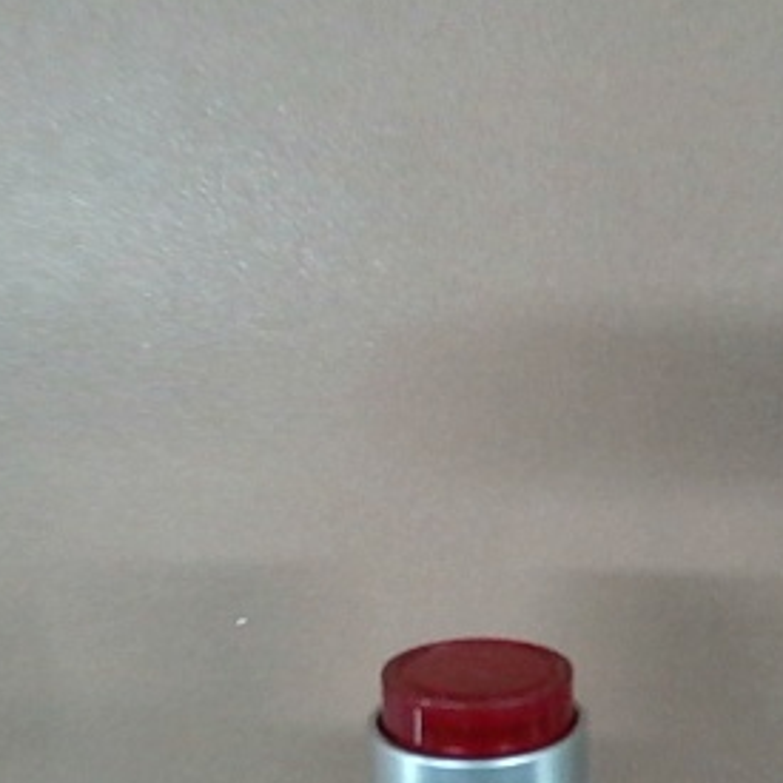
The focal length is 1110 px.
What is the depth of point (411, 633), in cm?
21.4
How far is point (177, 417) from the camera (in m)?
0.204
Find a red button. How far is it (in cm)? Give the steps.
Location: (474, 696)
Edge pixels: (382, 697), (573, 697)
Span in the image = 573 - 382 = 191 px
Actual span: about 2.3 cm
Distance = focal length * actual span / span in the image = 1110 * 2.3 / 191 = 13.4 cm
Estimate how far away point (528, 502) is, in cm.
20.9
